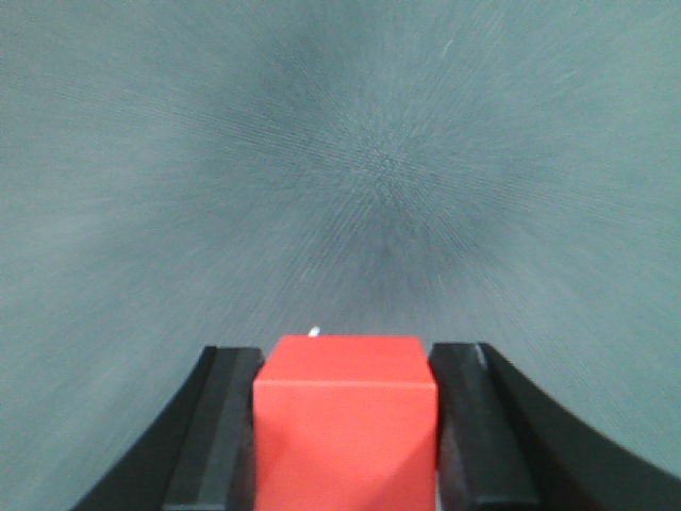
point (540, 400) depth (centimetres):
8.7
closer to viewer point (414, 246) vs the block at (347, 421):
block at (347, 421)
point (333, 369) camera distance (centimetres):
10.2
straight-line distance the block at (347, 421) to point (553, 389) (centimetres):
12.2
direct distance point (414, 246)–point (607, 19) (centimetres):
11.5
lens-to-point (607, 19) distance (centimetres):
20.3
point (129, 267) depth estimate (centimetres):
19.2
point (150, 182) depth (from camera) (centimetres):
19.5
